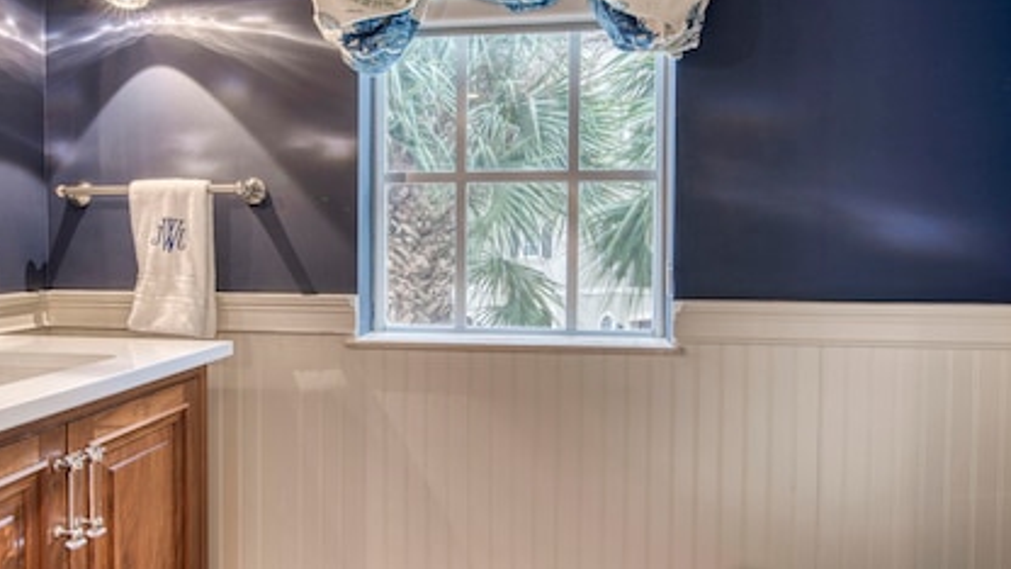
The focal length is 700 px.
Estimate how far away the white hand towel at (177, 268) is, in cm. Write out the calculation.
Opposite edges: (174, 178), (174, 336)
Physical size ≈ 37.7 cm
Size in the image = 336 − 178 = 158 px
Depth = focal length × physical size / size in the image = 700 × 37.7 / 158 = 167.0 cm
